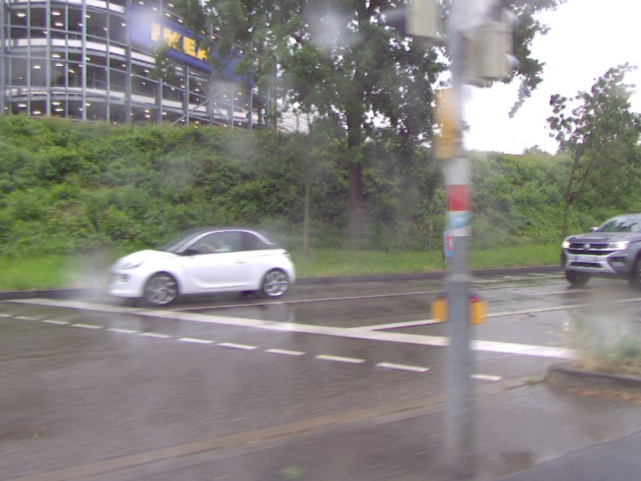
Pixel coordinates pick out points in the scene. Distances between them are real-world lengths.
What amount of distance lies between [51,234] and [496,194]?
24433 millimetres

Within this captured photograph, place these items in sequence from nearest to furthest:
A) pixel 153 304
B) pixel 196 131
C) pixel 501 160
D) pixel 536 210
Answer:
1. pixel 153 304
2. pixel 196 131
3. pixel 536 210
4. pixel 501 160

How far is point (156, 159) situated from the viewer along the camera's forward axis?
24.2m

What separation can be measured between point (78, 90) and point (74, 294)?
51.9 meters

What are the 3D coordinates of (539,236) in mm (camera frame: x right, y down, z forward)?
(11769, -210, 28018)

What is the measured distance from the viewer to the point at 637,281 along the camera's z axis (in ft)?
40.0

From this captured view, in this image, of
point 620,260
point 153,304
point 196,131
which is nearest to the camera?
point 153,304

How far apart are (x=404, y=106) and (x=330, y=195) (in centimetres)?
877

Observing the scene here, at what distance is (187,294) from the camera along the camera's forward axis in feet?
32.6

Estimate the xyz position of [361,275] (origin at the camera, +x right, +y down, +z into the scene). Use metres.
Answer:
(1.13, 0.93, 14.66)

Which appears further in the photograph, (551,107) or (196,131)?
(196,131)

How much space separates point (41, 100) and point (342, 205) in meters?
45.3

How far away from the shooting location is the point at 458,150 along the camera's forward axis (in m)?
3.00

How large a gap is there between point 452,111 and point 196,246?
14304 mm

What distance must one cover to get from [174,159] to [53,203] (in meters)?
7.32

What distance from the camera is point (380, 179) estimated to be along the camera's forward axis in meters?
28.8

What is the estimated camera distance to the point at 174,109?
223 feet

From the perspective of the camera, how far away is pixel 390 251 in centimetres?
1994

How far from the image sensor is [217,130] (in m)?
29.1

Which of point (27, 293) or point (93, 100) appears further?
point (93, 100)

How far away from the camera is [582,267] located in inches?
503

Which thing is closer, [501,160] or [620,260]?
[620,260]

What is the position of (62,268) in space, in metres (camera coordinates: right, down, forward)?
(-6.51, 0.66, 13.18)
